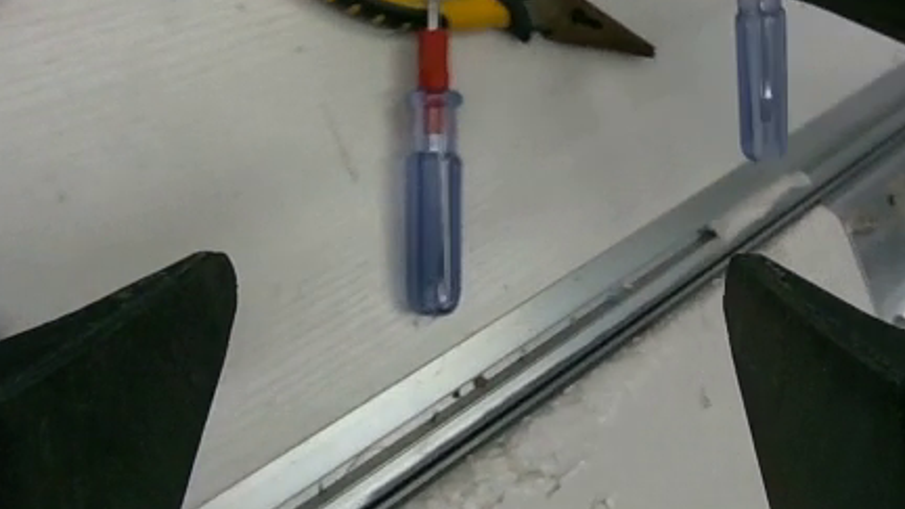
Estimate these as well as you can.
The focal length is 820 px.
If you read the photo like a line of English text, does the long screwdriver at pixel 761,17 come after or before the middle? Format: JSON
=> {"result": "after"}
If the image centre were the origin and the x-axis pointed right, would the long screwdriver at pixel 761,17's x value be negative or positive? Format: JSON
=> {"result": "positive"}
